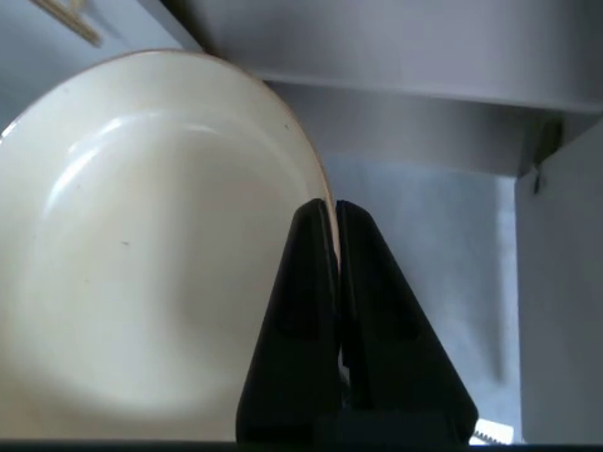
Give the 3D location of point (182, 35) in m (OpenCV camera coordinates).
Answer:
(-0.116, -0.187, 0.405)

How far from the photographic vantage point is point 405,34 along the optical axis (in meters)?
0.428

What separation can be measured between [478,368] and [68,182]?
76.7 centimetres

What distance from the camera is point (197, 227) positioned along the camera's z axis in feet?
0.524

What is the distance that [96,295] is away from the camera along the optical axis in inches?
6.33

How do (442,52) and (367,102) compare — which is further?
(367,102)

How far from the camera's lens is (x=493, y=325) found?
75.1cm

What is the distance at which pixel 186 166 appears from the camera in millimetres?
163

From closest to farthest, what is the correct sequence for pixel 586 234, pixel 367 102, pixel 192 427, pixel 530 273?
pixel 192 427 → pixel 586 234 → pixel 530 273 → pixel 367 102

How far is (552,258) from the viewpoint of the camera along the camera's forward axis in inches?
16.76

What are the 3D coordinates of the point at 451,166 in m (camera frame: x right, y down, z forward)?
(0.241, -0.097, 0.670)

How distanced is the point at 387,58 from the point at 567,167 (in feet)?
0.668

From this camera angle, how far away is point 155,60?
0.148m

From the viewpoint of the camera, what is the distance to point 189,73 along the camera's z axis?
0.485 feet

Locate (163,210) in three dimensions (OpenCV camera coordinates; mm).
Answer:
(-55, -6, 164)

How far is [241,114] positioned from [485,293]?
723 mm

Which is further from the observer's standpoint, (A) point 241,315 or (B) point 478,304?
(B) point 478,304

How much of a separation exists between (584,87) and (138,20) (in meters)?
0.396

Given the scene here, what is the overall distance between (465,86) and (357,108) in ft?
1.028

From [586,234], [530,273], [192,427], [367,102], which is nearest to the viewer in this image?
[192,427]

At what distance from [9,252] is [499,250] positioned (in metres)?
0.764

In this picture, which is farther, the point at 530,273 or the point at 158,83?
the point at 530,273

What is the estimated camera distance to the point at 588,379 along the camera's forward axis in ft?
1.180
